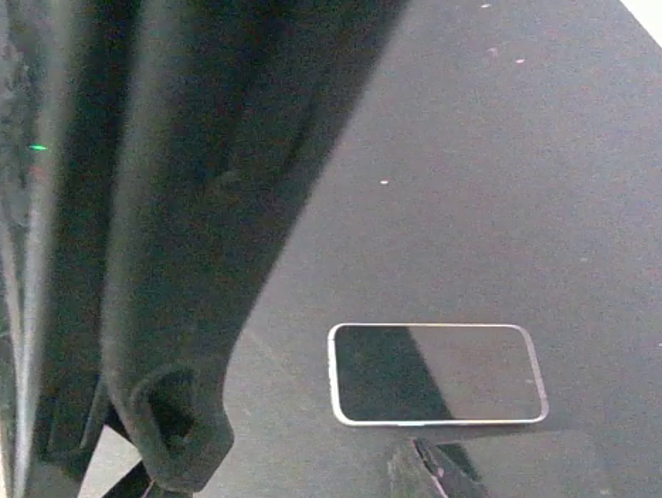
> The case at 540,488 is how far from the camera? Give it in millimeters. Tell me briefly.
From the viewpoint of this photo, the case at 540,488 is 361 millimeters away.
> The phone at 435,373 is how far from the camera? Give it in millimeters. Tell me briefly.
From the viewpoint of this photo, the phone at 435,373 is 387 millimeters away.
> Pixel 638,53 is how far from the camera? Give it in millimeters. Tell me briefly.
From the viewpoint of this photo, pixel 638,53 is 630 millimeters away.
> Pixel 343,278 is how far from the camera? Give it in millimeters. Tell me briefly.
From the viewpoint of this photo, pixel 343,278 is 420 millimeters away.
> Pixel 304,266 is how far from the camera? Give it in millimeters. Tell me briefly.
From the viewpoint of this photo, pixel 304,266 is 418 millimeters away.
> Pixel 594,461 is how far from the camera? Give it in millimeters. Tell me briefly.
From the viewpoint of this photo, pixel 594,461 is 377 millimeters away.
